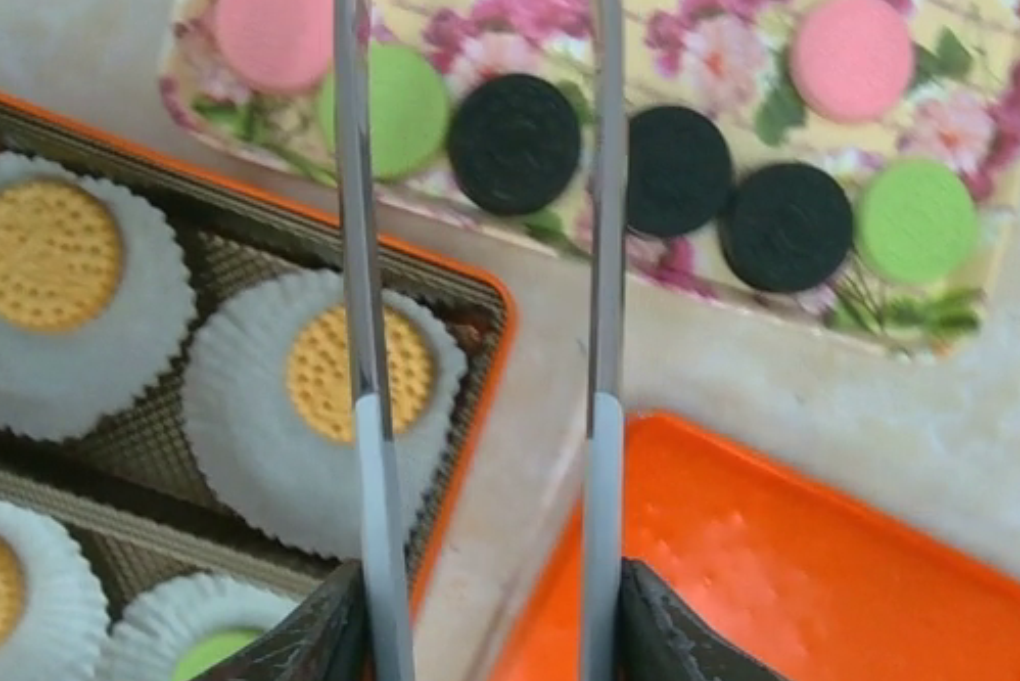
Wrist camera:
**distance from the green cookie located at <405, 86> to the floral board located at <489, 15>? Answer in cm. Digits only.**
4.1

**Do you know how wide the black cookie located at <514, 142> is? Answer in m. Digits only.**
0.044

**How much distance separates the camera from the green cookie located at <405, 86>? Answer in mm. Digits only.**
298

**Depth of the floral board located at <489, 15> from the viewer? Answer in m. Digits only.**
0.306

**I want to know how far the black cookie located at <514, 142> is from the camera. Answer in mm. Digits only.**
298

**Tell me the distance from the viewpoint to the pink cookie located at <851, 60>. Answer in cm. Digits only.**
31.2

